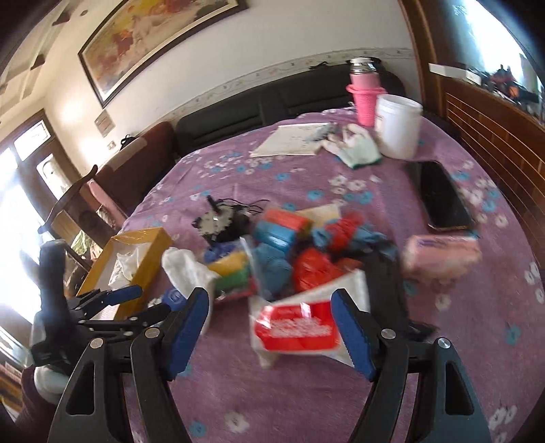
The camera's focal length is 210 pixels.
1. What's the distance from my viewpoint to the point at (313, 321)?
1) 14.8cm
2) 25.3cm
1) 14.8cm
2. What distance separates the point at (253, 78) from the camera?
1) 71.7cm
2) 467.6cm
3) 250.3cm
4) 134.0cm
4) 134.0cm
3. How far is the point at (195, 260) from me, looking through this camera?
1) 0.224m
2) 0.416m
1) 0.224m
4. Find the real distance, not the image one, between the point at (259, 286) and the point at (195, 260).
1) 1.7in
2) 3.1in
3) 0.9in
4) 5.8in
2) 3.1in
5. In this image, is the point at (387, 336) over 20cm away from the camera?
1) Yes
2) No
2) No
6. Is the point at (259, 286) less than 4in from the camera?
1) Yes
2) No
2) No
